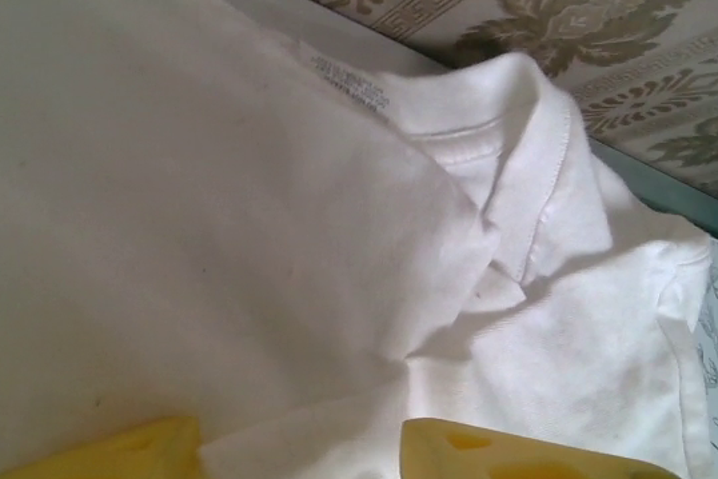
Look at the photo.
(1) In the direction the gripper is pointing, how far off is the off-white cloth t-shirt @ (x=146, y=222)? Report lengths in millimeters.
Solution: 23 millimetres.
(2) Please say if the off-white cloth t-shirt @ (x=146, y=222) is on the left or right of the tool.
Solution: Left.
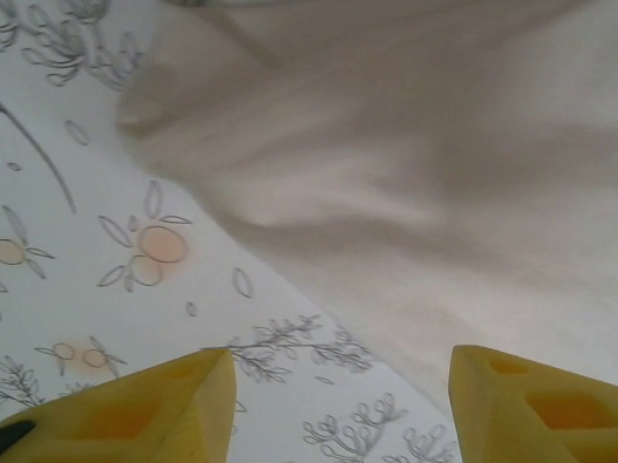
(3) In the direction the gripper is pointing, how far off is the off-white cloth @ (x=462, y=155)? Report lengths in millimeters.
Solution: 40 millimetres.
(4) Please say if the off-white cloth @ (x=462, y=155) is on the left or right of the tool.
Solution: Right.
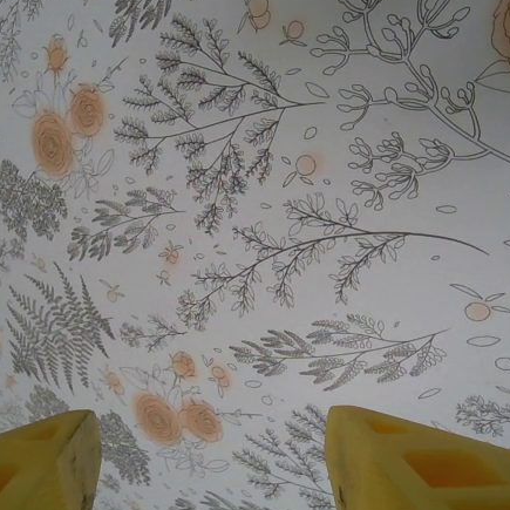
(5) In the direction the gripper is pointing, how far off is the floral table cover @ (x=202, y=208)? Report lengths in millimeters.
Solution: 155 millimetres.
